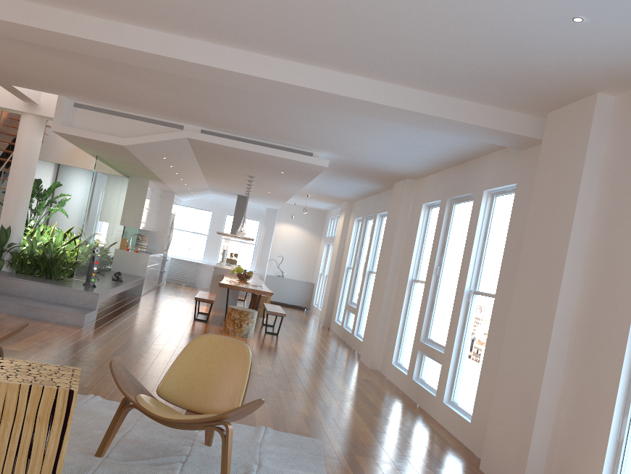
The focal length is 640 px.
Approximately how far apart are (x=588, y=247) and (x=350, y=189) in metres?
7.35

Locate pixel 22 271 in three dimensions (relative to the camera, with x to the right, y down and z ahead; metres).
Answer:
(-4.06, 0.48, 8.76)

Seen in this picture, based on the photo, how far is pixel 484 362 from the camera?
557 centimetres

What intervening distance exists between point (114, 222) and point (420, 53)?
8.99 meters

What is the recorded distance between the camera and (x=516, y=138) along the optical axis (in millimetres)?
5300

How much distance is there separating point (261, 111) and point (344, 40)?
2.31 m

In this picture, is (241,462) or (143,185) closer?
(241,462)

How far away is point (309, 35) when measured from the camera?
4.31m

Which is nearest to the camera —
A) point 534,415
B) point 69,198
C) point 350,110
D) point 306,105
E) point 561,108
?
point 534,415

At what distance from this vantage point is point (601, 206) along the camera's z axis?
428 centimetres

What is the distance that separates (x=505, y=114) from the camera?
5.17 m

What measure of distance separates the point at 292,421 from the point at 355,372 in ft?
10.5

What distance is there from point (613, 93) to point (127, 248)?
1023 centimetres

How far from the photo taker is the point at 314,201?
49.6 ft

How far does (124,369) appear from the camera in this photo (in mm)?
3756

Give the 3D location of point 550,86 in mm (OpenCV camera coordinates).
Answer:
(1593, -1020, 4442)

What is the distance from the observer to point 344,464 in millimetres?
4367

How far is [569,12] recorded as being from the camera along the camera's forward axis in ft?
10.8

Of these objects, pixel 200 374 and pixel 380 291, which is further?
pixel 380 291

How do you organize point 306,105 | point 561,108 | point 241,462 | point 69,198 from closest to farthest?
point 241,462
point 561,108
point 306,105
point 69,198

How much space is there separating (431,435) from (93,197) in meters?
6.59

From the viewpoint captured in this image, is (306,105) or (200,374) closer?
(200,374)

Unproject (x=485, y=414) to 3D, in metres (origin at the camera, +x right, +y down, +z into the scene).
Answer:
(1.41, 1.47, 5.34)
